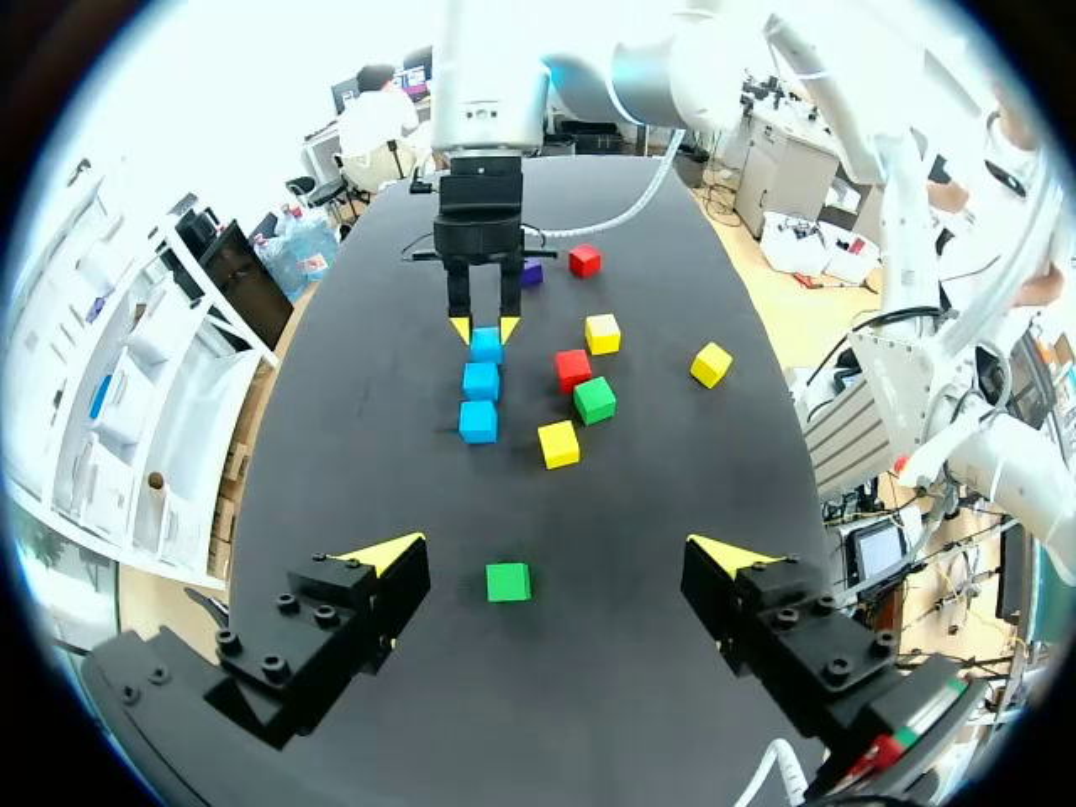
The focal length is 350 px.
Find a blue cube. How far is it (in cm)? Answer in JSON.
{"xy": [476, 412], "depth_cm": 32.9}
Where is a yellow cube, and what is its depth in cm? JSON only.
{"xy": [559, 441], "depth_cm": 31.2}
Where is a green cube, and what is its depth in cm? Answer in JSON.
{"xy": [596, 402], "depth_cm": 32.6}
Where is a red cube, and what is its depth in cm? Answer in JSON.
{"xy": [574, 365], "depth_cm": 34.6}
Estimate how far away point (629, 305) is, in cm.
42.2
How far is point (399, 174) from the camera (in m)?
1.515
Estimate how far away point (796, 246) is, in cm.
141.8
